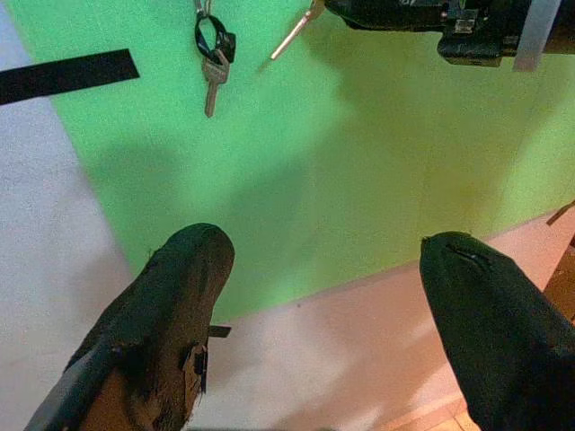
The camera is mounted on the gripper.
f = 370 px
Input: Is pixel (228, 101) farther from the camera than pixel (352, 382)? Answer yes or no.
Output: no
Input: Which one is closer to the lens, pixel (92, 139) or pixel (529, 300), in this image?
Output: Should be pixel (529, 300).
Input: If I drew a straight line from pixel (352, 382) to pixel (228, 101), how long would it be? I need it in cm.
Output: That's roughly 51.3 centimetres.
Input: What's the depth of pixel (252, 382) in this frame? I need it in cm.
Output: Estimated at 47.8 centimetres.
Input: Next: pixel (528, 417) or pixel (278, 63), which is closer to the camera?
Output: pixel (528, 417)
